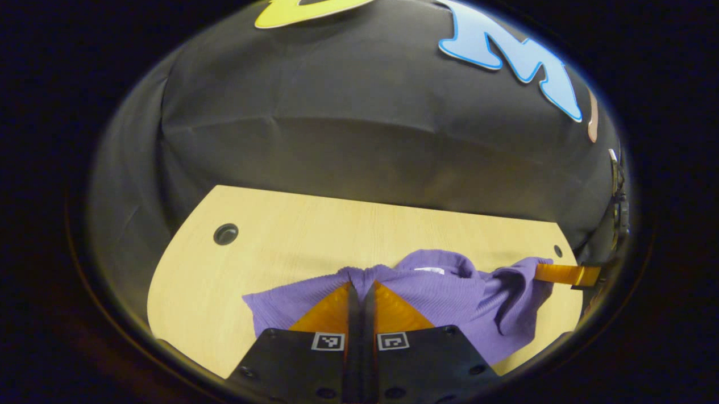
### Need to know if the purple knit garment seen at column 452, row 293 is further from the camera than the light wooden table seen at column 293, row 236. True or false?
false

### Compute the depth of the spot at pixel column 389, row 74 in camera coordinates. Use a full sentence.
The picture puts the spot at pixel column 389, row 74 at a depth of 0.227m.

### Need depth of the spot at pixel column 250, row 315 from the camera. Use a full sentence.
In camera coordinates, the spot at pixel column 250, row 315 has a depth of 0.183m.

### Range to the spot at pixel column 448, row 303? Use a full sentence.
The camera's distance to the spot at pixel column 448, row 303 comes out to 0.129m.

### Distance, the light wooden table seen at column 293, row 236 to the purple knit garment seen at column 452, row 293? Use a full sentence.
distance from the light wooden table seen at column 293, row 236 to the purple knit garment seen at column 452, row 293 is roughly 0.283m

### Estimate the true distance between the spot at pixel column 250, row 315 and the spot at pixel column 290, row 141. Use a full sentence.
Measured point to point, the spot at pixel column 250, row 315 and the spot at pixel column 290, row 141 are 0.374m apart.

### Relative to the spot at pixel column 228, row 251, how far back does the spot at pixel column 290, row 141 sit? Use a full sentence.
The spot at pixel column 290, row 141 is farther from the camera than the spot at pixel column 228, row 251 by 0.075m.

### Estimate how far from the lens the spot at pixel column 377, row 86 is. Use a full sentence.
From the lens, the spot at pixel column 377, row 86 is about 0.248m away.

